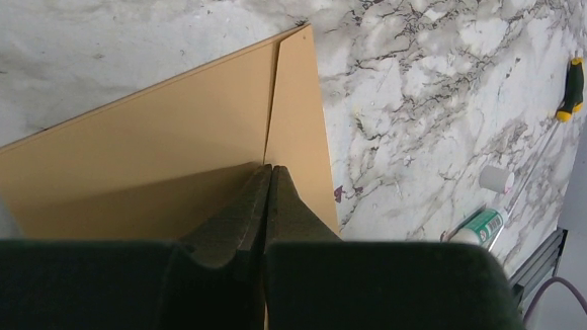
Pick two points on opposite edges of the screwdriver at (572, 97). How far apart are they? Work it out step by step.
Physical size ≈ 7.1 cm
Edge pixels: (566, 122), (582, 60)
Apparent size = √((582 - 566)² + (122 - 60)²) = 64 px
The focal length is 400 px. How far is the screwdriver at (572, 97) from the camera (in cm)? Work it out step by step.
Distance from the camera = focal length × physical size / apparent size = 400 × 7.1 / 64 = 44.4 cm
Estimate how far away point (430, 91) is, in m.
0.23
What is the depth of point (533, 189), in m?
0.47
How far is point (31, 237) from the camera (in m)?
0.10
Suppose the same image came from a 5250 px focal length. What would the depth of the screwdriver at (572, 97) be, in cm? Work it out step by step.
Distance from the camera = focal length × physical size / apparent size = 5250 × 7.1 / 64 = 582.4 cm
